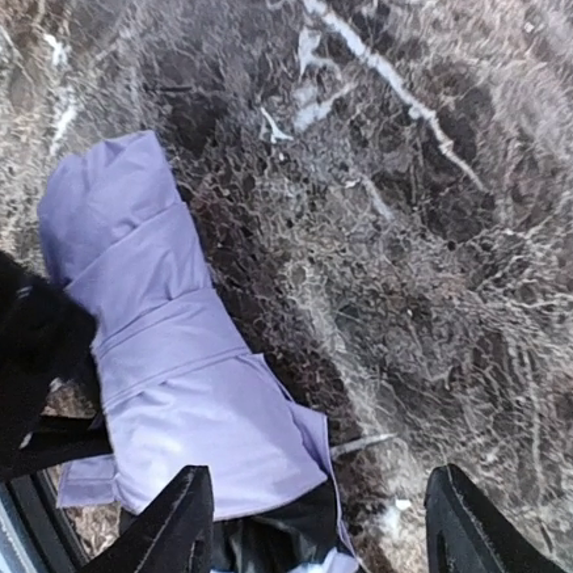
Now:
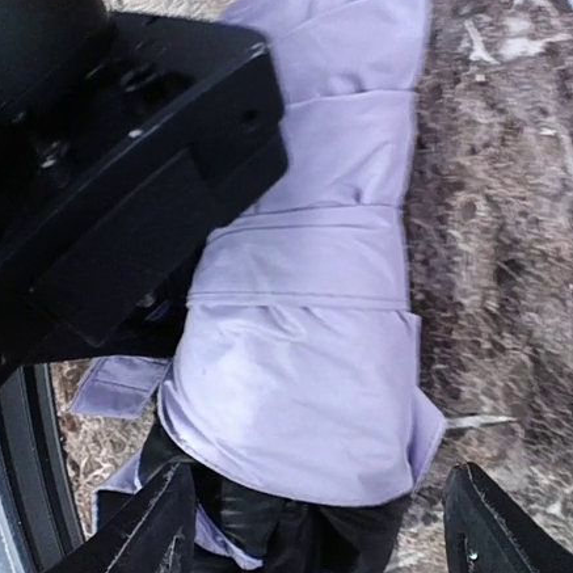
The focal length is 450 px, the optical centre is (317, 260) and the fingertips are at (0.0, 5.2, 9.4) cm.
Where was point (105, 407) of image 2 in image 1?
[83, 497]
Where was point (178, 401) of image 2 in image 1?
[122, 480]
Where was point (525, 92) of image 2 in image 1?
[323, 155]
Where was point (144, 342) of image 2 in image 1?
[87, 447]
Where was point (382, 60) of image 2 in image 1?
[139, 200]
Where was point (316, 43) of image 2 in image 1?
[95, 210]
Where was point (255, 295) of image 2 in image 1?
[131, 389]
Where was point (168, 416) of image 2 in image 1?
[121, 492]
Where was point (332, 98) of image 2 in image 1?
[118, 243]
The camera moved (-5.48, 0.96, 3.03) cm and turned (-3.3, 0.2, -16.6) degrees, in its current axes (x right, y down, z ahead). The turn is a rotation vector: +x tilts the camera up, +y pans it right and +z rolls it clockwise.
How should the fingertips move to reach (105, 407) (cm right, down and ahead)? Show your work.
In image 1: (83, 497)
Lens distortion: too large to triangulate
Depth ≈ 13.2 cm
Right of the camera ≈ -7.0 cm
Down from the camera ≈ 4.8 cm
From the fingertips = (right, down, depth) − fingertips = (-7.0, 4.8, 13.2) − (0.0, 5.2, 9.4) = (-7.0, -0.4, 3.8) cm
Would closing now pinch that exact spot? no
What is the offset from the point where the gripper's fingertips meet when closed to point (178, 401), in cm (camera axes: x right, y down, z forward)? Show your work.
In image 1: (122, 480)
Lens distortion: too large to triangulate
Depth ≈ 10.4 cm
Right of the camera ≈ -3.4 cm
Down from the camera ≈ 3.5 cm
From the fingertips = (right, down, depth) − fingertips = (-3.4, 3.5, 10.4) − (0.0, 5.2, 9.4) = (-3.4, -1.7, 1.0) cm
Would closing now pinch that exact spot? no
